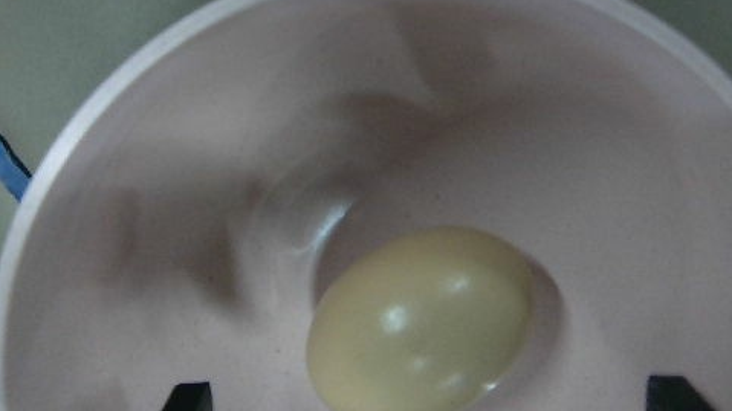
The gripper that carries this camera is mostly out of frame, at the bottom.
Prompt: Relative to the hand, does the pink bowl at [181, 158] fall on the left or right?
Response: I'd say left.

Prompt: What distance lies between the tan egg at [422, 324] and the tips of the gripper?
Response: I estimate 17 mm.

